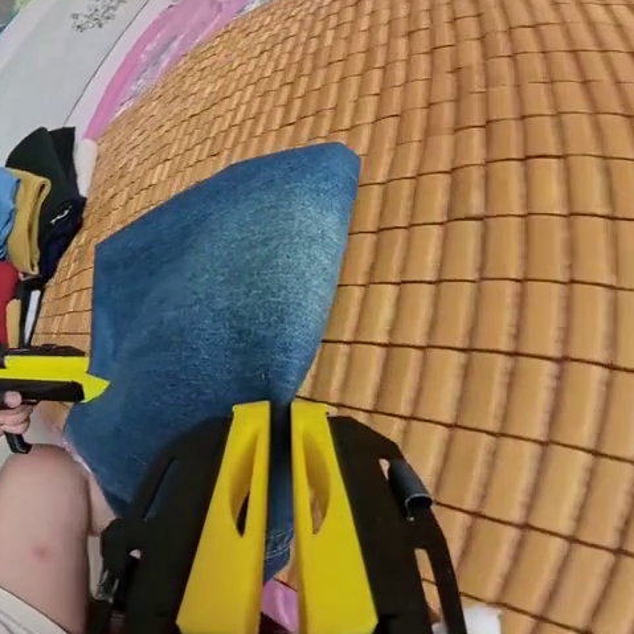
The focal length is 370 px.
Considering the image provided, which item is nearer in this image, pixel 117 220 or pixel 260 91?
pixel 260 91

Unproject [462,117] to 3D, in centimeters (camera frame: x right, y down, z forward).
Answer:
(11.5, -16.1, 26.7)

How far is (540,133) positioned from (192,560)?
30.2cm

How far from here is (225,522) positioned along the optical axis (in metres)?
0.07

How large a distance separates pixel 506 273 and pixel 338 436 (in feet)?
0.51

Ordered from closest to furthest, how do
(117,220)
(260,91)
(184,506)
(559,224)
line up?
(184,506) < (559,224) < (260,91) < (117,220)

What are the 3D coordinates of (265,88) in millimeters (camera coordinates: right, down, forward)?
(-63, -326, 478)

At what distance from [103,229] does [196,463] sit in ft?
2.49

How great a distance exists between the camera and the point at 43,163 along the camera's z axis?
31.30 inches

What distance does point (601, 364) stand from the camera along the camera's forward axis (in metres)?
0.15

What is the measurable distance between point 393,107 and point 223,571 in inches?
14.32

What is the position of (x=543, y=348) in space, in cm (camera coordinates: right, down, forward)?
(11.7, 1.1, 17.3)

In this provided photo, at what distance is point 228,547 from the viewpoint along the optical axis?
6.2cm

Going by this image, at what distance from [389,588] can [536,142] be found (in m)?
0.28

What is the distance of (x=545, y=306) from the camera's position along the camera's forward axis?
0.590 feet

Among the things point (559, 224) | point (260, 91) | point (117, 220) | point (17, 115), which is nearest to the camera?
point (559, 224)

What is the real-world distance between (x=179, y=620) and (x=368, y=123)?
0.37 m

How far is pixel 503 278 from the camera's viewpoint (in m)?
0.20

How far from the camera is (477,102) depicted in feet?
0.87

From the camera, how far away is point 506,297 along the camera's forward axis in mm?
194

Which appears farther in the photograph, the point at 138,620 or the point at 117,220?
the point at 117,220

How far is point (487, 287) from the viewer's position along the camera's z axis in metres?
0.20
